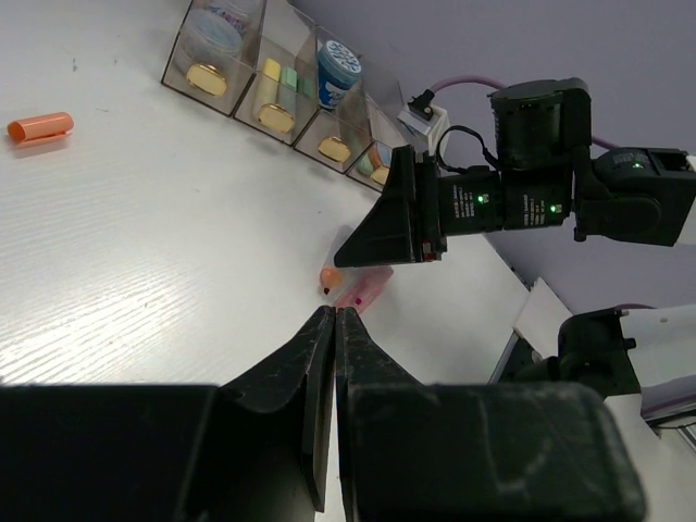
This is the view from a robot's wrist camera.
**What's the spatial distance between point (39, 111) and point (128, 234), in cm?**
Straight line: 12.7 cm.

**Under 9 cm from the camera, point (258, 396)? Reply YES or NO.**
YES

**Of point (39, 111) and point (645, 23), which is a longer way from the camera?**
Point (645, 23).

